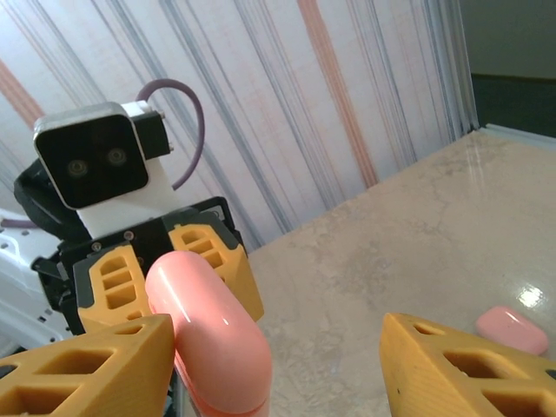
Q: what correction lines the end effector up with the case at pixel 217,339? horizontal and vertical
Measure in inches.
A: Left by 0.6 inches, down by 0.0 inches
